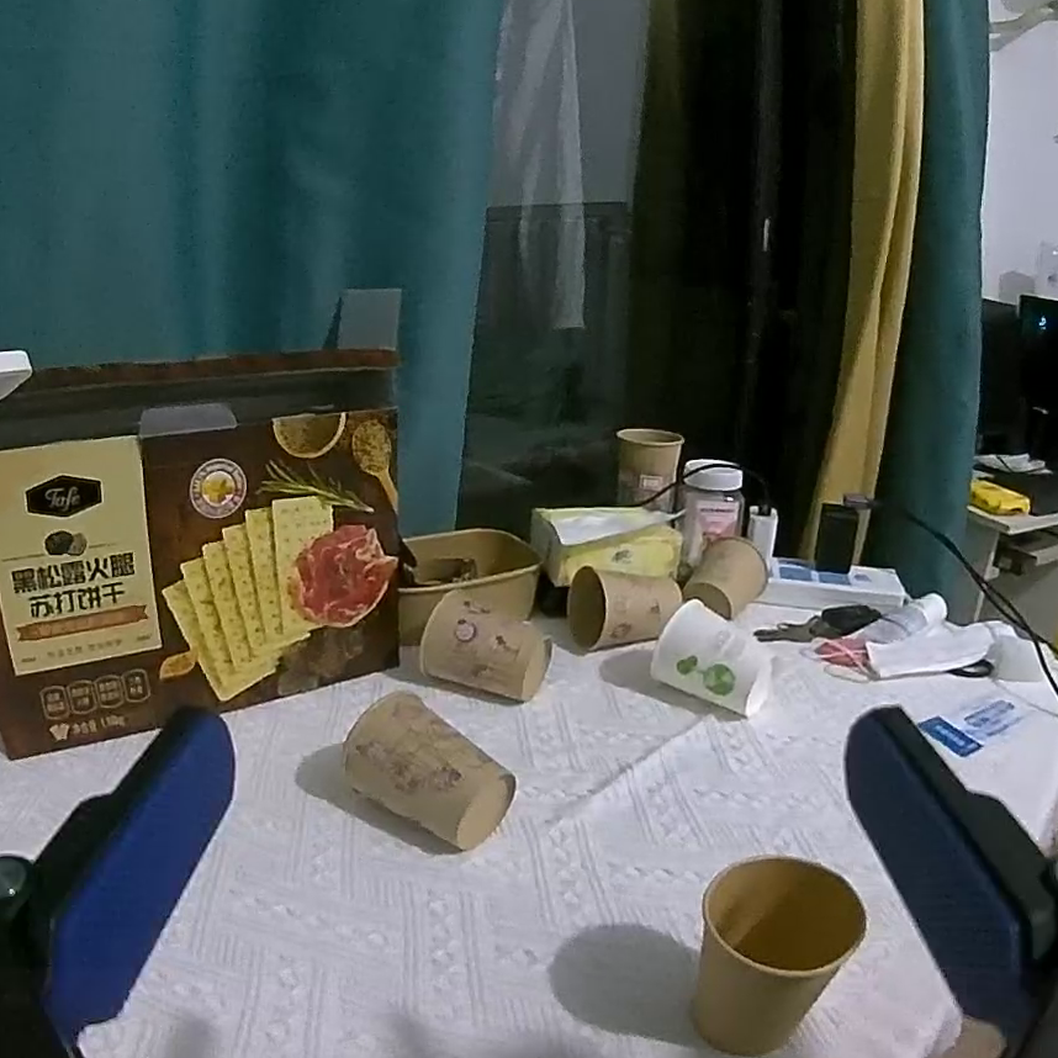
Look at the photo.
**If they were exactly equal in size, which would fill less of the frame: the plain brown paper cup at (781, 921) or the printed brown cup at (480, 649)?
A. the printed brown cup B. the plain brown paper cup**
A

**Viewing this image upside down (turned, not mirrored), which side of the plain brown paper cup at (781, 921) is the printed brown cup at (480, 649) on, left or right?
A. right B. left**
A

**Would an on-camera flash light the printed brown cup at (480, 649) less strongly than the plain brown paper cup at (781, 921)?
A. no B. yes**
B

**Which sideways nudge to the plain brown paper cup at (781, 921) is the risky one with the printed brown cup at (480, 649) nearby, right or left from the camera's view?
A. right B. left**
B

